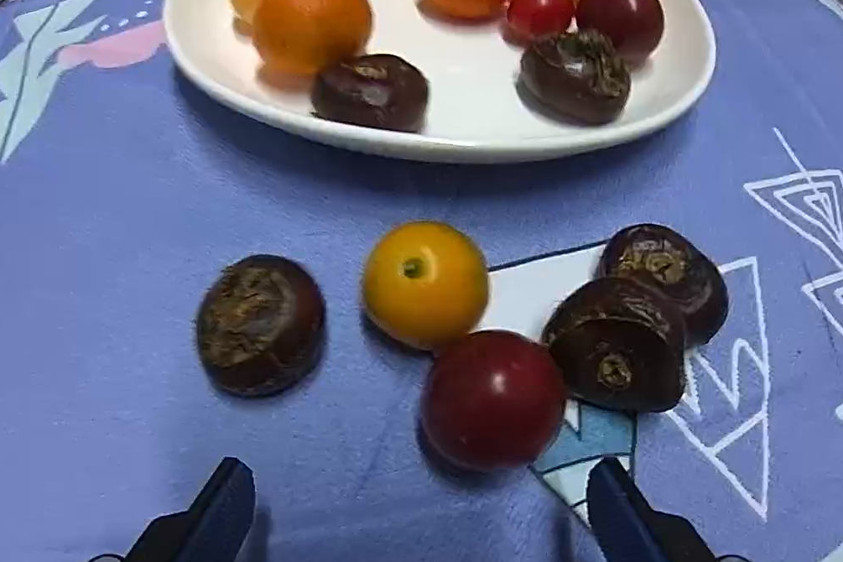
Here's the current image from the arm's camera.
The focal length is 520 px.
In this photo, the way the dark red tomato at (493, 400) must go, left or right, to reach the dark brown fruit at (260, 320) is left.
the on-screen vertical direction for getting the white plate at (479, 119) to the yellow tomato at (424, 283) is down
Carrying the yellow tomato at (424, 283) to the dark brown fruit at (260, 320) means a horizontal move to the left in the frame.
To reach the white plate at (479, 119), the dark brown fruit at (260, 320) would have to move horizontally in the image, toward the right.
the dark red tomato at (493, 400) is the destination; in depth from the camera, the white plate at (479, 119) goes closer
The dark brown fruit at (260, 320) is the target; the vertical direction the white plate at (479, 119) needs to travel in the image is down.
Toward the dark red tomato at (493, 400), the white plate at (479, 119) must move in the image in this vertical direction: down.
